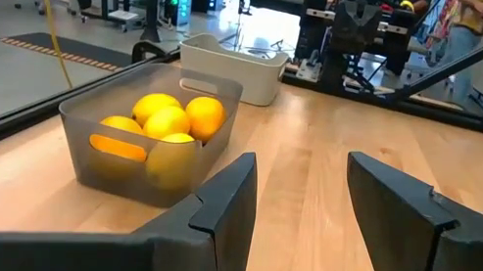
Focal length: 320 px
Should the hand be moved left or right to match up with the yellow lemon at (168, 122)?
Left for the yellow lemon at (168, 122).
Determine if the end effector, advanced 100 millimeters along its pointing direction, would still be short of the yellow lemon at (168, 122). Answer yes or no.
Yes
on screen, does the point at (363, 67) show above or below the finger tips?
The point at (363, 67) appears above the finger tips in the shot.
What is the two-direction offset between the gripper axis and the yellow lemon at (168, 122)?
Move the gripper 130 millimeters left and 75 millimeters down.
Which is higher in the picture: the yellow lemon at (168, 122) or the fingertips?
The yellow lemon at (168, 122) is higher in the picture.
